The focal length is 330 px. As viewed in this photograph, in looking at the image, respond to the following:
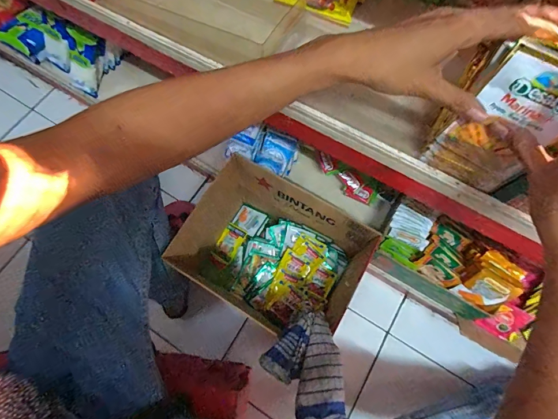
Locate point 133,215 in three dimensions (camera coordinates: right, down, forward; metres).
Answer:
(-0.195, 0.008, 0.436)

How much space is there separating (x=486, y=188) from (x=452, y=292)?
1.256 feet

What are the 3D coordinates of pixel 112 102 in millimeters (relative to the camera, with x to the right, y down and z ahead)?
(-138, -89, 267)

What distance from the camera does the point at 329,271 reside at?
0.798 m

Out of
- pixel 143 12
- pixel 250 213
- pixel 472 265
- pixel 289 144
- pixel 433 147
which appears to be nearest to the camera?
pixel 433 147

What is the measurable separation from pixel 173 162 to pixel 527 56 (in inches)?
12.22

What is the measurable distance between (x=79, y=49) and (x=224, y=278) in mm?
712

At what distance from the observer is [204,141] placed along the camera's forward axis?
0.306 metres

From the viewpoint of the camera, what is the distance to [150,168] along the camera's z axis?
0.982 ft

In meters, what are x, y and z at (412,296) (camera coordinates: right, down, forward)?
(0.318, 0.207, 0.818)

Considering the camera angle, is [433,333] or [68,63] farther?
[68,63]

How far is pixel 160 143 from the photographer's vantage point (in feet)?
0.937

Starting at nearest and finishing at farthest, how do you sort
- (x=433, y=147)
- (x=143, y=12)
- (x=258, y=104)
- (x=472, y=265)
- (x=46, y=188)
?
(x=46, y=188), (x=258, y=104), (x=433, y=147), (x=143, y=12), (x=472, y=265)

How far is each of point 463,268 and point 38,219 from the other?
73.1cm

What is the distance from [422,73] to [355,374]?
27.71 inches

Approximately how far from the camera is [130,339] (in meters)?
0.430

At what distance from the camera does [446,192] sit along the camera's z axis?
15.94 inches

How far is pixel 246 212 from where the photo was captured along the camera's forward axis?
88.4 centimetres

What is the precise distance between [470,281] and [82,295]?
0.664 m

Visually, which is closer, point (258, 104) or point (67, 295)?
point (258, 104)

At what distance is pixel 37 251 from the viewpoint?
371 millimetres

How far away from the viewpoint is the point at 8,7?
940 millimetres

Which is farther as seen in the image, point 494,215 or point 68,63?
point 68,63
